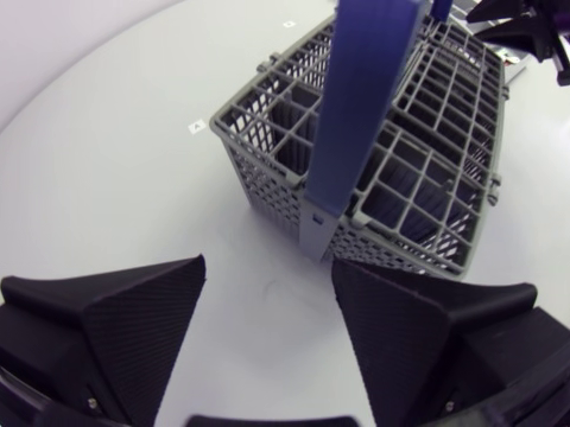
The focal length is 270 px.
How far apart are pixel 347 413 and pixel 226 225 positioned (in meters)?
0.201

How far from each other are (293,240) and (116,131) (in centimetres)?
26.2

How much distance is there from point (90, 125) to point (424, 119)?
397mm

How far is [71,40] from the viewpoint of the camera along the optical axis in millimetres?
324

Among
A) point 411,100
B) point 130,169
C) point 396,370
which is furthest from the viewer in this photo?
point 130,169

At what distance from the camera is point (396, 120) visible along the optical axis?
13.6 cm

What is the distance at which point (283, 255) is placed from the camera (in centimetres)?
22.8

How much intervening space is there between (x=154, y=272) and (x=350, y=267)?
67 millimetres

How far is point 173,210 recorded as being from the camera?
24.6 centimetres

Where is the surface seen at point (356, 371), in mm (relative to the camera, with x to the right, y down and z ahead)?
(61, 133, 191)

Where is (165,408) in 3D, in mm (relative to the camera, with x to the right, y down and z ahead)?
(-104, 181, 179)

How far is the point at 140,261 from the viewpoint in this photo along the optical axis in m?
0.228

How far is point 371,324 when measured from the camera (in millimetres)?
78

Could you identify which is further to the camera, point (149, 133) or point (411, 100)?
point (149, 133)

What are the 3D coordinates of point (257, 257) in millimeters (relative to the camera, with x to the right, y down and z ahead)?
(-24, 38, 228)

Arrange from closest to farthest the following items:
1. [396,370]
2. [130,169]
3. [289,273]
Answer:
[396,370], [289,273], [130,169]

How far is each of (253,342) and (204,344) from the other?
42mm

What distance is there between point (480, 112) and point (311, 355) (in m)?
0.218

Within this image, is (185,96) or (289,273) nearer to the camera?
(289,273)

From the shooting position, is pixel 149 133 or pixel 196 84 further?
pixel 196 84

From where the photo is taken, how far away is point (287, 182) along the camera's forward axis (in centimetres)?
13.6

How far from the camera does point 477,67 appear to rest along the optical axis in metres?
0.146

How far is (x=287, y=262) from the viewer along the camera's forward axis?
226 millimetres
